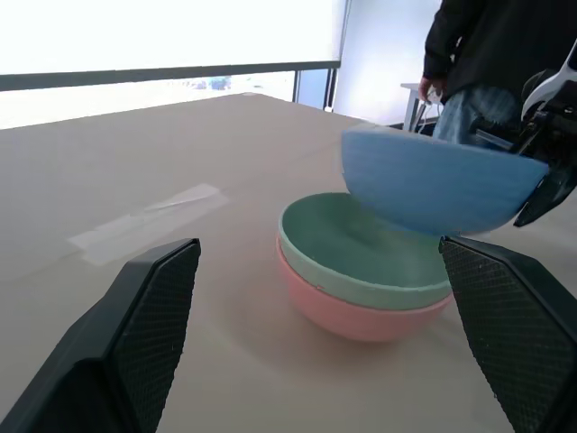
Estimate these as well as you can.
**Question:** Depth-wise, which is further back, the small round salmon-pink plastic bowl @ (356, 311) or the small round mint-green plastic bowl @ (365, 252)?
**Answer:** small round mint-green plastic bowl

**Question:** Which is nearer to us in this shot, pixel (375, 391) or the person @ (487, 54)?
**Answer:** pixel (375, 391)

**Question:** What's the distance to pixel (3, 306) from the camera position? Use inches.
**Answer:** 9.9

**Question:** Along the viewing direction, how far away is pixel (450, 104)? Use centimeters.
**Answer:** 102.7

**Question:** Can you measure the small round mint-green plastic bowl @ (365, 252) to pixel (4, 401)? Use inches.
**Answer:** 10.3

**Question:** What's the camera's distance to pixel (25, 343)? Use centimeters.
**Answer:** 22.8

